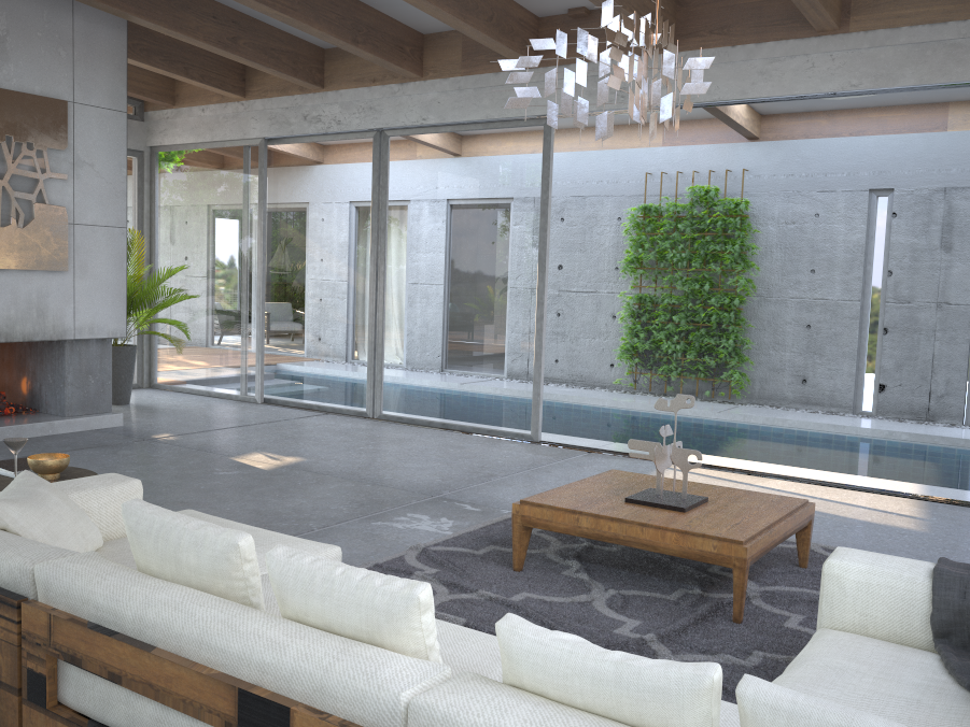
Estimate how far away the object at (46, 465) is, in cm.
419.4
